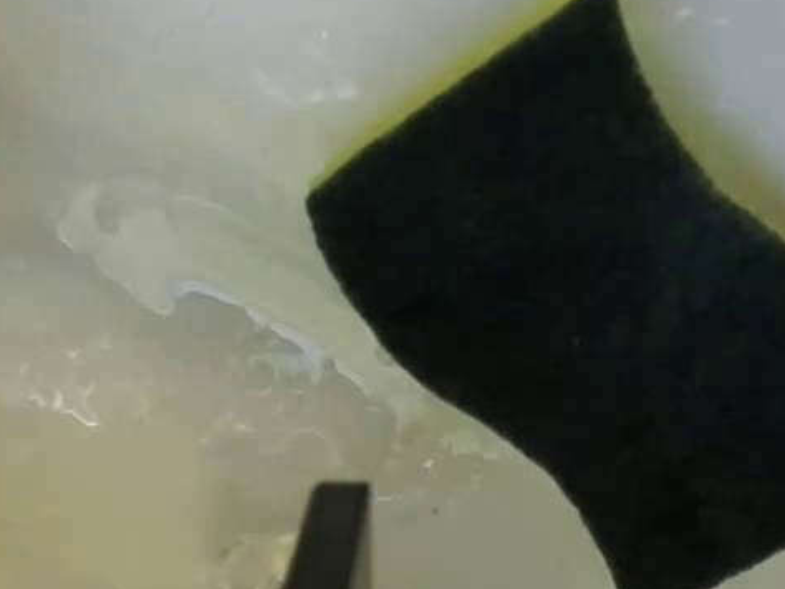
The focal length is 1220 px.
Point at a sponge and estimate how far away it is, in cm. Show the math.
Location: (570, 288)
Edge pixels: (492, 427), (760, 225)
Apparent size = √((760 − 492)² + (427 − 225)²) = 336 px
Physical size ≈ 6.5 cm
Distance from the camera = focal length × physical size ÷ apparent size = 1220 × 6.5 ÷ 336 = 23.6 cm
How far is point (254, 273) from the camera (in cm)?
25.4
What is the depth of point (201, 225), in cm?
25.1
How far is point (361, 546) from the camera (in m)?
0.140
